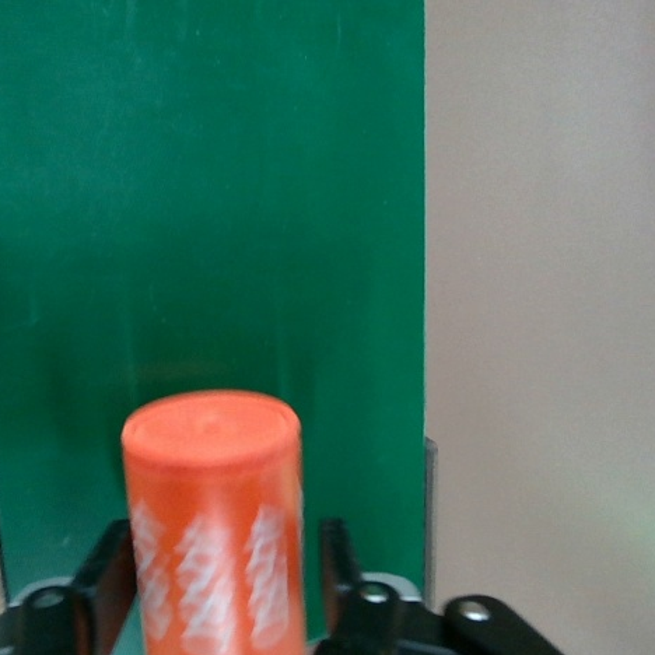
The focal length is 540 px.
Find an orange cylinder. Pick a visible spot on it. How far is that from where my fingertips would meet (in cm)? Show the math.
Where the fingertips would meet: pixel (229, 547), depth: about 16.4 cm
Orange cylinder: pixel (213, 465), depth: about 12.0 cm
Ahead = object depth - fingertip depth = 12.0 - 16.4 = -4.4 cm
Right of the fingertips: about -0.1 cm
Down from the fingertips: about -3.5 cm
Distance = sqrt(ahead^2 + right^2 + down^2) = sqrt((-4.4)^2 + (-0.1)^2 + (-3.5)^2) = 5.6 cm
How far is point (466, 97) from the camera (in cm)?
27.1
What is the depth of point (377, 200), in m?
0.182
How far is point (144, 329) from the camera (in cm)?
16.7
